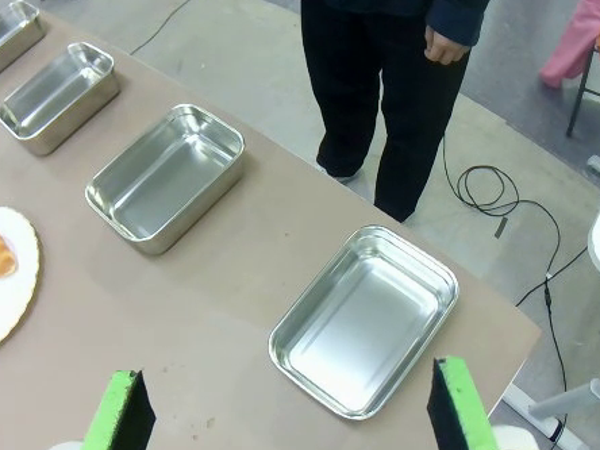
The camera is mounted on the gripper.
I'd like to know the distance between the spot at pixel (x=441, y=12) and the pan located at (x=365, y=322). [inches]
They're about 20.8 in apart.
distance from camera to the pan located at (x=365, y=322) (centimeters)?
I'd estimate 51.9 cm.
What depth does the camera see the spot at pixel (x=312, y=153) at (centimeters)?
174.7 cm from the camera.
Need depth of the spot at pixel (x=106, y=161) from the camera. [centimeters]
I'd say 64.6 cm.
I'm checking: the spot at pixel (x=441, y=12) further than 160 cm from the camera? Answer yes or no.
no
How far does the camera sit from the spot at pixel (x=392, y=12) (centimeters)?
Maybe 80.4 cm.
